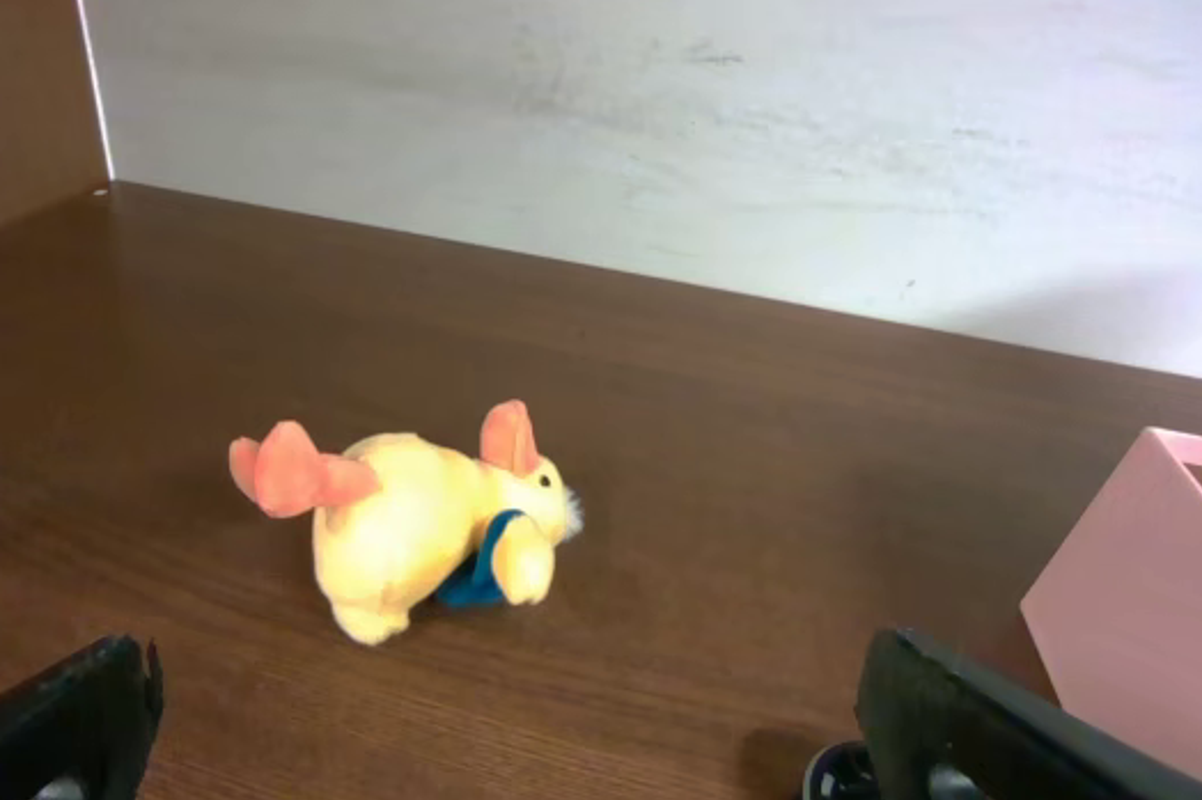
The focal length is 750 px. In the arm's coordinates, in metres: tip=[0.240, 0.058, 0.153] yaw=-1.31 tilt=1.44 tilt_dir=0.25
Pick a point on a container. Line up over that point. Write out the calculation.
Container: pixel (1154, 601)
Going straight down, the gripper lands: below the image
Error right in the image ≈ 0.233 m
Error up in the image ≈ 0.118 m
Image right, in the arm's axes = (cos(yaw), sin(yaw)) = (cos(-1.31), sin(-1.31)) = (0.258, -0.966)
Image up, in the arm's axes = (-sin(yaw), cos(yaw)) = (0.966, 0.258)
Move = error right × image right + error up × image up = 0.233 × (0.258, -0.966) + 0.118 × (0.966, 0.258) = (0.174, -0.195) m
Target = tip + move = (0.240, 0.058) + (0.174, -0.195) = (0.414, -0.137) m
Distance to move = √(0.174² + (-0.195)²) = 0.261 m
Already lined up (within 0.02 m)? 0.261 ≥ 0.02, so no
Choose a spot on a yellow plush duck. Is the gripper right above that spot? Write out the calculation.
Yellow plush duck: pixel (409, 532)
Going straight down, the gripper lands: below the image
Error right in the image ≈ -0.028 m
Error up in the image ≈ 0.140 m
Image right, in the arm's axes = (cos(yaw), sin(yaw)) = (cos(-1.31), sin(-1.31)) = (0.258, -0.966)
Image up, in the arm's axes = (-sin(yaw), cos(yaw)) = (0.966, 0.258)
Move = error right × image right + error up × image up = -0.028 × (0.258, -0.966) + 0.140 × (0.966, 0.258) = (0.128, 0.063) m
Target = tip + move = (0.240, 0.058) + (0.128, 0.063) = (0.368, 0.121) m
Distance to move = √(0.128² + 0.063²) = 0.143 m
Lined up (within 0.02 m)? 0.143 ≥ 0.02, so no
